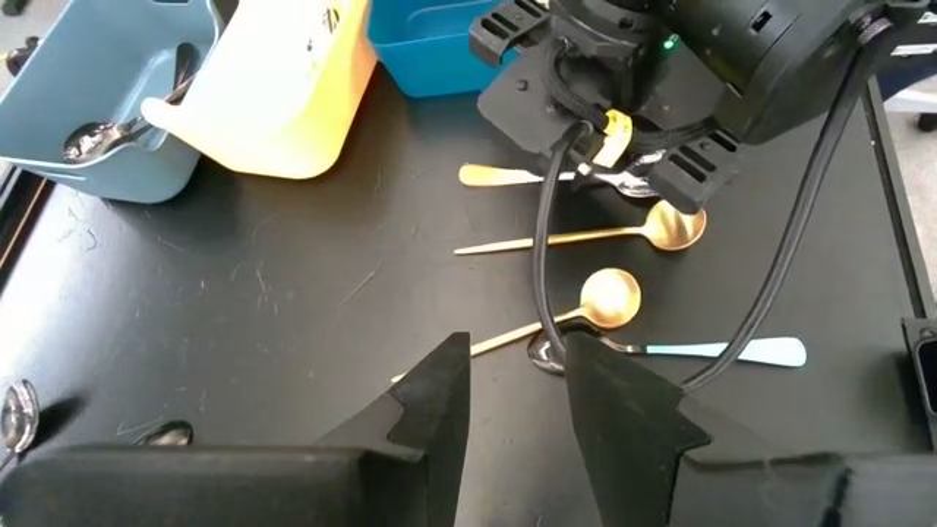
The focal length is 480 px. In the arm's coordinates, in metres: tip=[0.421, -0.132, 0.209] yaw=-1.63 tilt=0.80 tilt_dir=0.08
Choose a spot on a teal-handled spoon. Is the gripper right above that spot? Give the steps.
Teal-handled spoon: at (773, 352)
Spot straight below the gripper: (536, 439)
Offset right in the picture: about 0.147 m
Offset up in the picture: about 0.048 m
Picture right, in the arm's axes = (cos(yaw), sin(yaw)) = (cos(-1.63), sin(-1.63)) = (-0.059, -0.998)
Picture up, in the arm's axes = (-sin(yaw), cos(yaw)) = (0.998, -0.059)
Move = offset right * picture right + offset up * picture up = 0.147 * (-0.059, -0.998) + 0.048 * (0.998, -0.059) = (0.039, -0.150) m
Target = tip + move = (0.421, -0.132) + (0.039, -0.150) = (0.460, -0.282) m
Distance to move = sqrt(0.039^2 + (-0.150)^2) = 0.155 m
Lined up (within 0.02 m)? 0.155 >= 0.02, so no
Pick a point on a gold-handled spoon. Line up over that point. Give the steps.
Gold-handled spoon: at (498, 174)
Spot straight below the gripper: (536, 439)
Offset right in the picture: about -0.020 m
Offset up in the picture: about 0.197 m
Picture right, in the arm's axes = (cos(yaw), sin(yaw)) = (cos(-1.63), sin(-1.63)) = (-0.059, -0.998)
Picture up, in the arm's axes = (-sin(yaw), cos(yaw)) = (0.998, -0.059)
Move = offset right * picture right + offset up * picture up = -0.020 * (-0.059, -0.998) + 0.197 * (0.998, -0.059) = (0.198, 0.008) m
Target = tip + move = (0.421, -0.132) + (0.198, 0.008) = (0.619, -0.124) m
Distance to move = sqrt(0.198^2 + 0.008^2) = 0.198 m
Lined up to begin with (within 0.02 m)? 0.198 >= 0.02, so no
